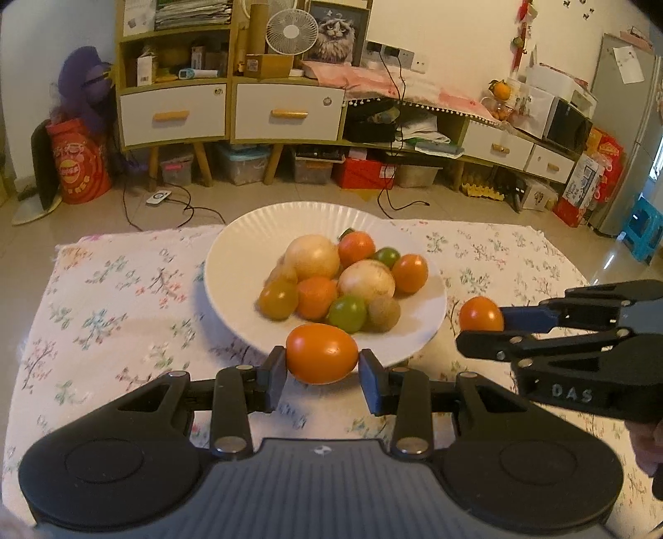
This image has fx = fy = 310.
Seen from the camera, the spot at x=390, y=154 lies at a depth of 109.3 cm.
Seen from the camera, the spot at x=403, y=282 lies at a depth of 26.1 cm.
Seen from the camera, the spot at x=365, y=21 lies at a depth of 88.4 cm.
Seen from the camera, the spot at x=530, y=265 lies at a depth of 38.7 cm.
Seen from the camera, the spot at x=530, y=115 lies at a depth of 112.4 cm.
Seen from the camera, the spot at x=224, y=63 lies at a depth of 77.1 cm.
